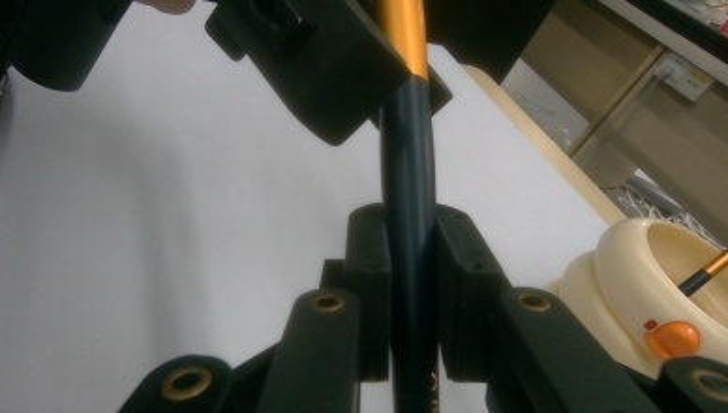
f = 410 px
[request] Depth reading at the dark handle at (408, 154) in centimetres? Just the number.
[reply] 8.5
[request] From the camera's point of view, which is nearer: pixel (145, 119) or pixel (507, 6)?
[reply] pixel (145, 119)
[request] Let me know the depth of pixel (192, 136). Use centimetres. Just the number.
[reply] 29.9
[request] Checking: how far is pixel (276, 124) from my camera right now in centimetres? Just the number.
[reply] 34.3
